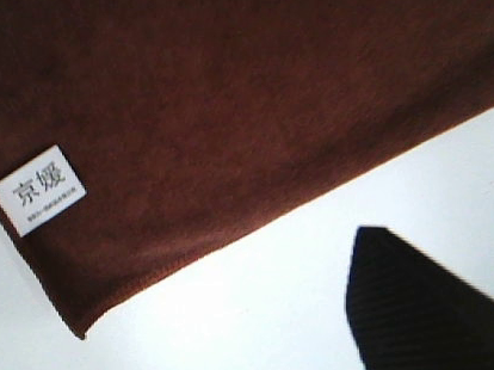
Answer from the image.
range to the label from gripper tips: 0.16 m
